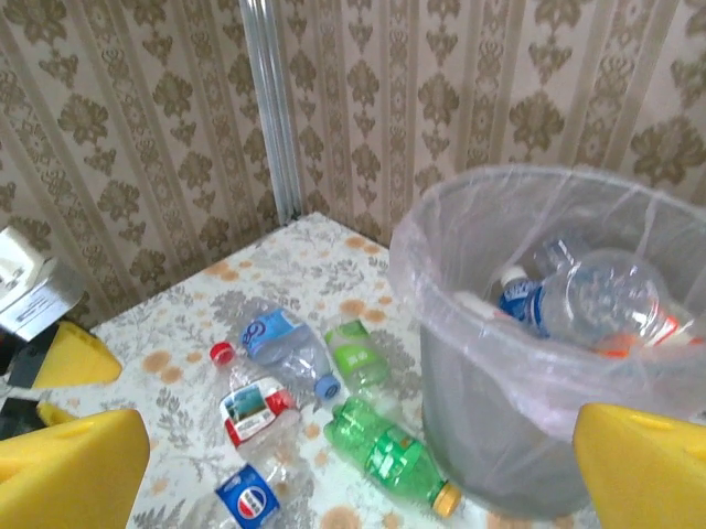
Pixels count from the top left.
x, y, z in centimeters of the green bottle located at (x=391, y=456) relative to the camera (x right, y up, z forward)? (3.6, -19.7, 43.9)
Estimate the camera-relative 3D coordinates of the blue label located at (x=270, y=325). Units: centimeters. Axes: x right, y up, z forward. (-12.1, -8.7, 61.0)
